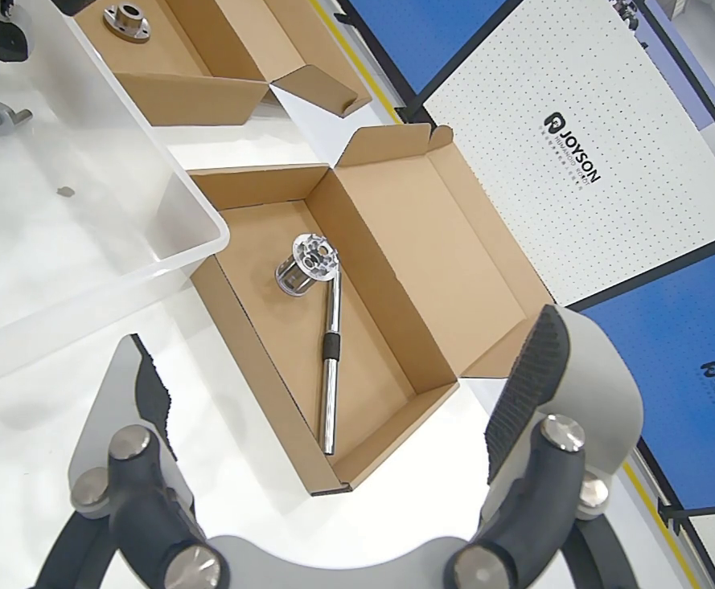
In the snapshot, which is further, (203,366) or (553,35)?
(553,35)

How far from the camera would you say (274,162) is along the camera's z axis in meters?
0.54

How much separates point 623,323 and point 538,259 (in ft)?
1.71

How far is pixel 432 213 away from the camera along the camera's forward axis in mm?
537

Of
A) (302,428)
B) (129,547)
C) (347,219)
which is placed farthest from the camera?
(347,219)

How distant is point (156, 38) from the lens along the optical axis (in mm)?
476

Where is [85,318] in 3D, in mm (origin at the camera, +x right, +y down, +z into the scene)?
(-189, 18, 262)

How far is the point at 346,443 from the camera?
0.39 m

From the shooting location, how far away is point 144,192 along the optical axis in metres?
0.34

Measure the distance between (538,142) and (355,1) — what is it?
48.65 inches

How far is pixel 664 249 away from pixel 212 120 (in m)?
2.04

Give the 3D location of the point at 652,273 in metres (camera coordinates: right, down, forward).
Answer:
(1.408, -0.091, 1.797)

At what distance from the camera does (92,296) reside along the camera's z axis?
228 millimetres

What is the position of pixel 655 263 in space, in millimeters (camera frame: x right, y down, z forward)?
(1408, -136, 1781)

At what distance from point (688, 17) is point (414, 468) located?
589.1 centimetres

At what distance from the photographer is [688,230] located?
5.398 feet

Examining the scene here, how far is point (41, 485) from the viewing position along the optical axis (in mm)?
243

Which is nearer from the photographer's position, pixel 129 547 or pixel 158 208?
pixel 129 547

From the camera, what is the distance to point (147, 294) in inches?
12.07

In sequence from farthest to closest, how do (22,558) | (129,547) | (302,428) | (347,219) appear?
(347,219) > (302,428) > (22,558) > (129,547)

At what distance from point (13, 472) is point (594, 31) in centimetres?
218.5

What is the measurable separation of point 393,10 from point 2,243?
2.22 m
